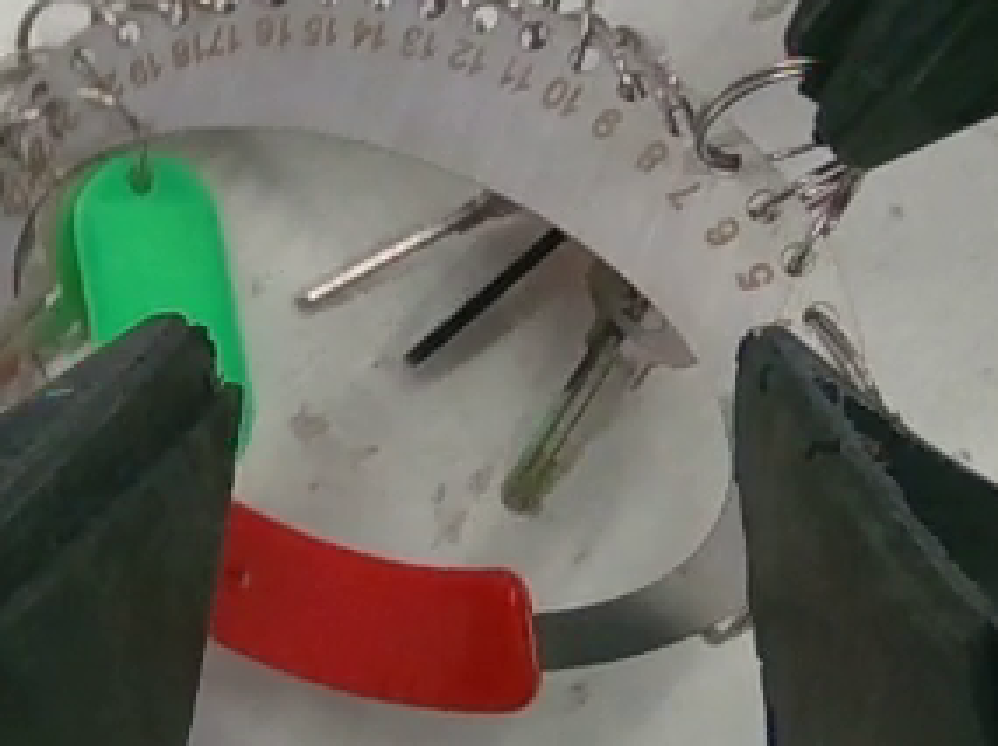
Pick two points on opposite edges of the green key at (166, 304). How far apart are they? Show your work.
True span ≈ 2.0 cm
Edge pixels: (87, 322), (231, 290)
Span in pixels = √((231 − 87)² + (322 − 290)²) = 148 px
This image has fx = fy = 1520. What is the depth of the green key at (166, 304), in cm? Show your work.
Distance = focal length × true span / span in pixels = 1520 × 2.0 / 148 = 20.5 cm
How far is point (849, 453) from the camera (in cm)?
10.4
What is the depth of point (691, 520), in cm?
24.4
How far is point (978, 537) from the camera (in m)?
0.09
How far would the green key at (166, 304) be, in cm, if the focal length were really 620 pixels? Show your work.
Distance = focal length × true span / span in pixels = 620 × 2.0 / 148 = 8.4 cm
